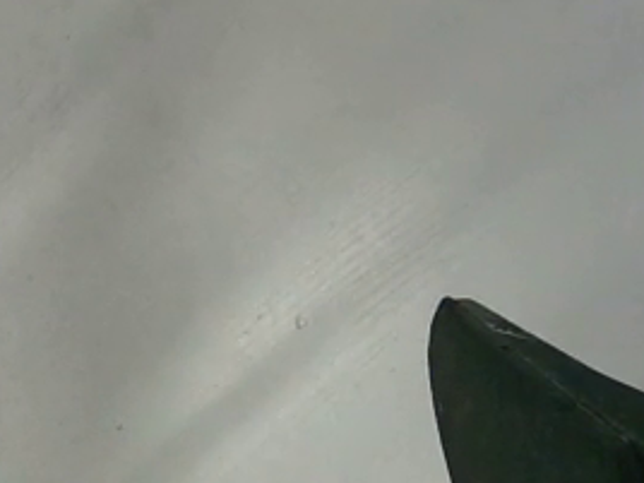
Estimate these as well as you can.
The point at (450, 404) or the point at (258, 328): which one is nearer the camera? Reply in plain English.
I'd say the point at (450, 404).

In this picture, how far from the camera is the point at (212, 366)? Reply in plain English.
Looks like 17.2 inches.

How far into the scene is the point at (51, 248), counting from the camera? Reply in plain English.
It's about 18.1 inches away.

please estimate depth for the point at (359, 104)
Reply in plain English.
About 16.7 inches from the camera.

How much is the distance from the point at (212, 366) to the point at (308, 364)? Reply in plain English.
Roughly 1.8 inches.

